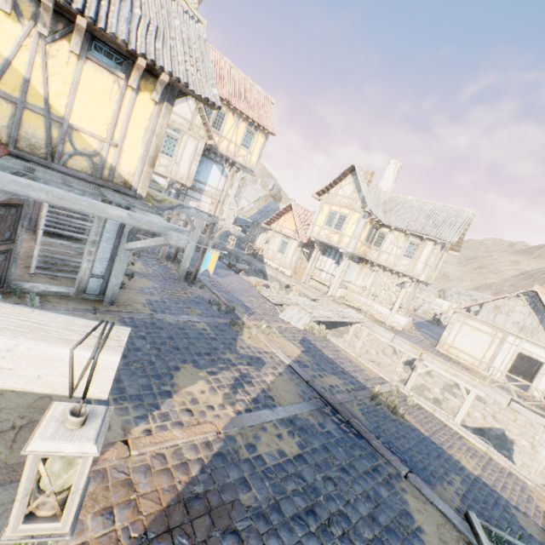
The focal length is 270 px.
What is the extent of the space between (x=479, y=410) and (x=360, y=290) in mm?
10773

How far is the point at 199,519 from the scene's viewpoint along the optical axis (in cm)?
331

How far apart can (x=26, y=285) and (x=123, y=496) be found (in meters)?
5.71

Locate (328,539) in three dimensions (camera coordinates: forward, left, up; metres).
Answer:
(3.67, -0.75, -3.60)

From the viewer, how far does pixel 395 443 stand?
6438 mm

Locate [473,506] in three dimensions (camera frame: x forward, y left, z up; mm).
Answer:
(5410, -3982, -4641)

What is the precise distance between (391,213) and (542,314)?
36.7 feet

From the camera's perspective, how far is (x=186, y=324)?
8.04m

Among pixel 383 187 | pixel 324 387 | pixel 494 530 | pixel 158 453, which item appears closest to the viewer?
pixel 158 453

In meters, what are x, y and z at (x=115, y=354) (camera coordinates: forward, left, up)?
(1.06, 0.61, -0.32)

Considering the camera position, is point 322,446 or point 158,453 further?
point 322,446

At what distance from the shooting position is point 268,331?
1001 cm

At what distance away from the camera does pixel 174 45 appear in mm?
6793

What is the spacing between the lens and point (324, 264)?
76.4 feet

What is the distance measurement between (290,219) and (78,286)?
67.1 ft

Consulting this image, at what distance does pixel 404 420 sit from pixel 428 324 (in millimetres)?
26490

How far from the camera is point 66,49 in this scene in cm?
542

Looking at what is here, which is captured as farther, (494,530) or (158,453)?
(494,530)

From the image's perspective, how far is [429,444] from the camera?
698 centimetres

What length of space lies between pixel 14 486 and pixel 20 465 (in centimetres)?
24

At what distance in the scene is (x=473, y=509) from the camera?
210 inches

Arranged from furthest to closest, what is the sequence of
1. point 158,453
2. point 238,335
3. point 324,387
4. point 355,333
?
1. point 355,333
2. point 238,335
3. point 324,387
4. point 158,453

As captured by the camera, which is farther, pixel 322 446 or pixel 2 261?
pixel 2 261
